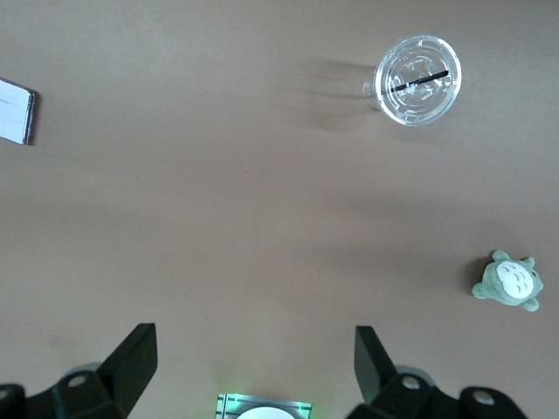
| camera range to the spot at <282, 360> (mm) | 670 |
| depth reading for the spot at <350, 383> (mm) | 688 |
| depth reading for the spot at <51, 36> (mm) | 496 |
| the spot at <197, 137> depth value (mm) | 540 |
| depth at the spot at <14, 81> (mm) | 514 |
